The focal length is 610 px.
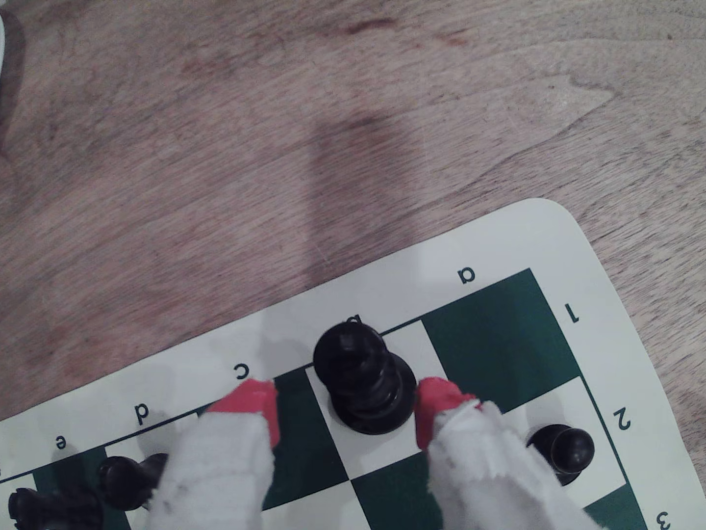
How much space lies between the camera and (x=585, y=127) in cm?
19.7

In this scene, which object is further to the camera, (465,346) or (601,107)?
(601,107)

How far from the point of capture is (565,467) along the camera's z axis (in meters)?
0.13

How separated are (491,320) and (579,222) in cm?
4.5

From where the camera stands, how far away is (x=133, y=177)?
0.713 ft

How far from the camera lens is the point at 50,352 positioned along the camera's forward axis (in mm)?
195

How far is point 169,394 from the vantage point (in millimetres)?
182

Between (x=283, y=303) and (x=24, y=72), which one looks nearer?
(x=283, y=303)

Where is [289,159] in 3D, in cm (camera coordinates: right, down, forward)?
(-2.2, -3.7, 20.9)

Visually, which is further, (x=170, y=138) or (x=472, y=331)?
(x=170, y=138)

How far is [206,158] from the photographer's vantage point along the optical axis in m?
0.21

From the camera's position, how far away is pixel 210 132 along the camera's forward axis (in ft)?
0.72

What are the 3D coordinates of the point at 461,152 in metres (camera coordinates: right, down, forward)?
(0.037, -0.038, 0.200)

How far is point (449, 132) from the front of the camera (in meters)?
0.20

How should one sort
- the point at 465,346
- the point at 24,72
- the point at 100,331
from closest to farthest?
the point at 465,346
the point at 100,331
the point at 24,72

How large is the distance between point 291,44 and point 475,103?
0.260 feet

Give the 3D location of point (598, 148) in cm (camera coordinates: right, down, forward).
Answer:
(8.6, -4.1, 19.3)

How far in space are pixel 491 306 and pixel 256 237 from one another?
0.08 meters

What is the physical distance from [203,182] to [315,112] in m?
0.05

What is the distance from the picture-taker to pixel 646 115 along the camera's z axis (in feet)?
0.64

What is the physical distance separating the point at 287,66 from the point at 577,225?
0.12 meters

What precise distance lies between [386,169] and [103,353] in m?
0.12

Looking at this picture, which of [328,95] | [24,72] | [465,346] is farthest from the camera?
[24,72]
